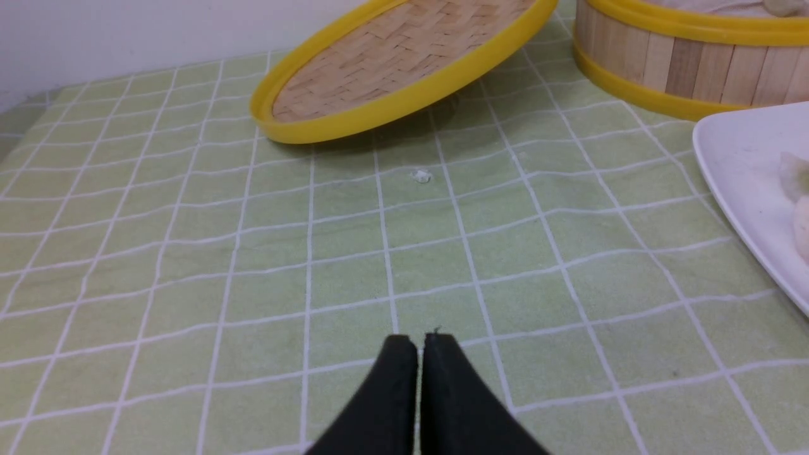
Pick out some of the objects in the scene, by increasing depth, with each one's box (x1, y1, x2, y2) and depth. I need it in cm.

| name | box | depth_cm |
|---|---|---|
| white plate | [693, 102, 809, 315] | 35.5 |
| bamboo steamer basket | [574, 0, 809, 121] | 39.4 |

